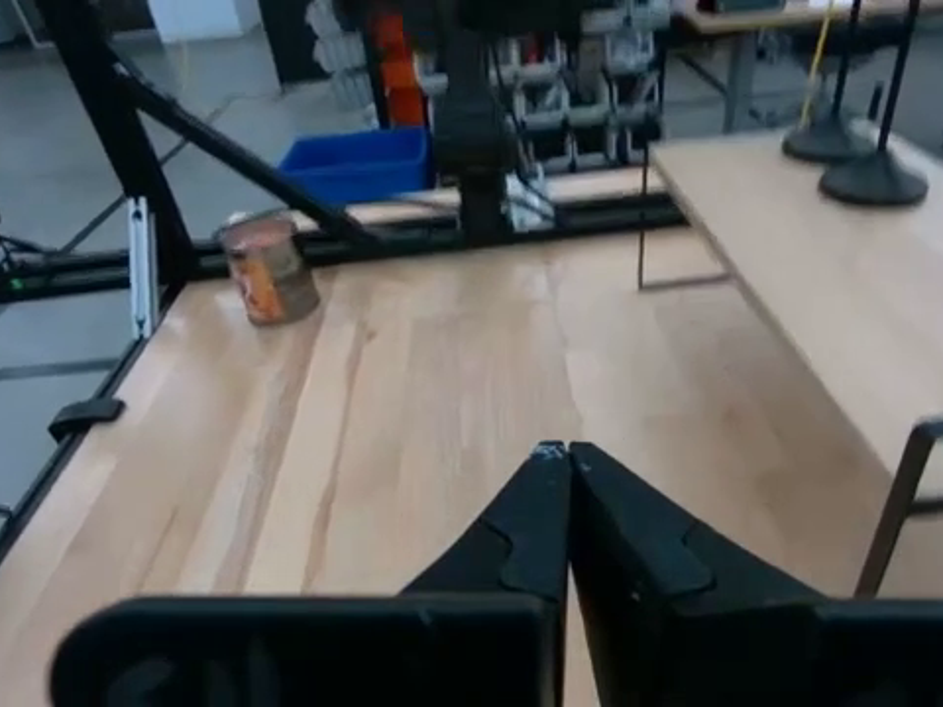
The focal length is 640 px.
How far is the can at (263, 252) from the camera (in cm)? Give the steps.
True span ≈ 11.5 cm
Edge pixels: (249, 216), (291, 320)
Span in the image = √((291 - 249)² + (320 - 216)²) = 112 px
Depth = focal length · true span / span in the image = 640 · 11.5 / 112 = 65.7 cm
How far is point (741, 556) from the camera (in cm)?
6.6
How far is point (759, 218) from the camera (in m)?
0.431
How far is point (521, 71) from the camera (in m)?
2.211
